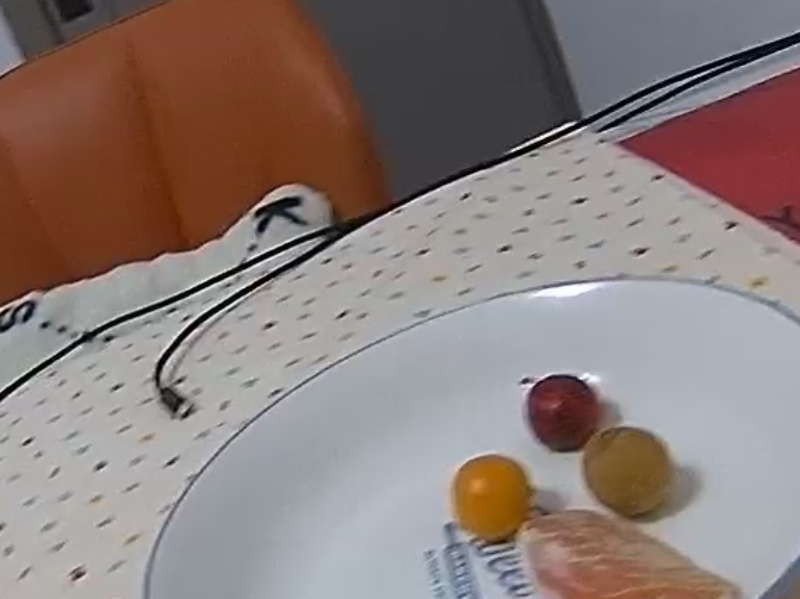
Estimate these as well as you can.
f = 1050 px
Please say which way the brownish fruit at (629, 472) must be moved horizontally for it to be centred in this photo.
left
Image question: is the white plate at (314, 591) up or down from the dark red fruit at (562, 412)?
down
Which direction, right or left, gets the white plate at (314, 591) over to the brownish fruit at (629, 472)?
right
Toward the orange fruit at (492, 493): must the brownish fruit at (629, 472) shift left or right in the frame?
left
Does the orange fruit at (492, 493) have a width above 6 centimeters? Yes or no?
no
